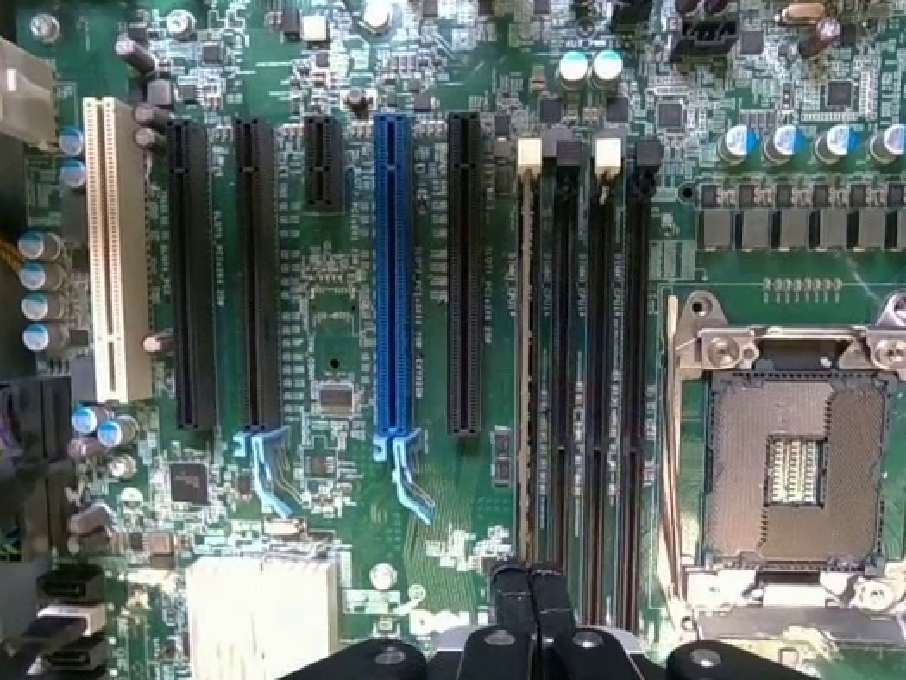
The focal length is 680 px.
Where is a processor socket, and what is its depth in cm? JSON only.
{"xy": [796, 468], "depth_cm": 19.6}
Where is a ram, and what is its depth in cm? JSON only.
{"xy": [527, 346], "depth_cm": 19.6}
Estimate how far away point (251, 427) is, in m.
0.197
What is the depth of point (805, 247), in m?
0.187
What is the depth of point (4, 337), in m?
0.204
